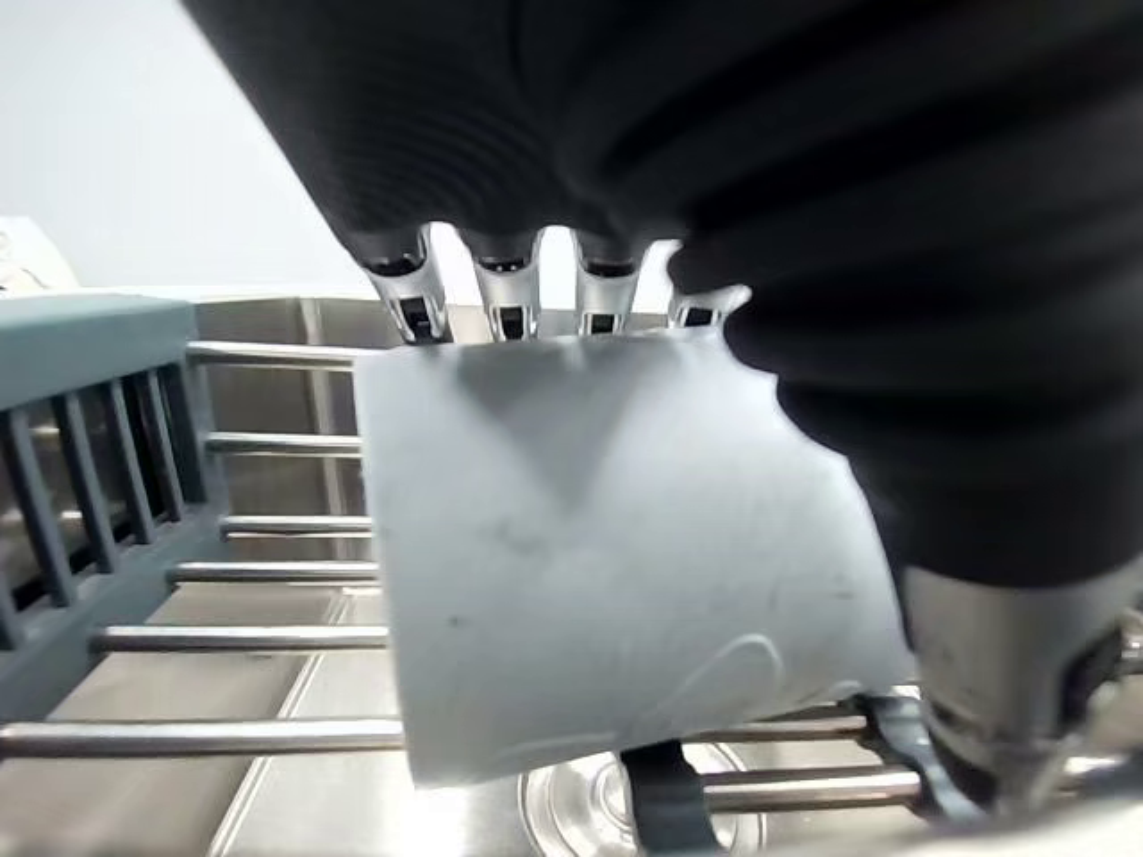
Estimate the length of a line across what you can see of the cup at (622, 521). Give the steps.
Physical span ~ 8.1 cm
Opposite edges: (586, 338), (666, 737)
Span in the image = sqrt((666 - 586)**2 + (737 - 338)**2) = 407 px
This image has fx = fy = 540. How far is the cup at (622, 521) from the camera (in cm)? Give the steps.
Depth = focal length * physical span / span in the image = 540 * 8.1 / 407 = 10.7 cm
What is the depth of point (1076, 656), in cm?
6.8
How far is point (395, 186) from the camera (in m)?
0.075
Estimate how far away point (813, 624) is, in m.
0.108
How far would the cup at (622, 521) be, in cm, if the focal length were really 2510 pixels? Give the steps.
Depth = focal length * physical span / span in the image = 2510 * 8.1 / 407 = 50.0 cm
